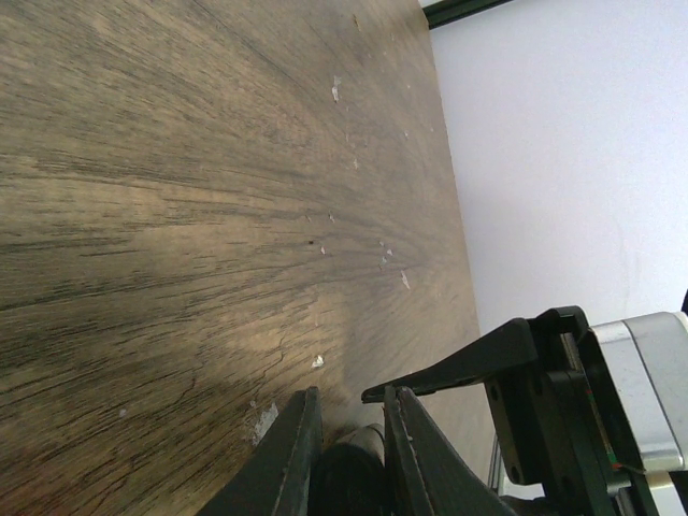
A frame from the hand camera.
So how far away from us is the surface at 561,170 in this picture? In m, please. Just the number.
0.690

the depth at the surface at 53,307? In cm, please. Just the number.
8.3

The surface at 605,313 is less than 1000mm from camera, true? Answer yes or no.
yes

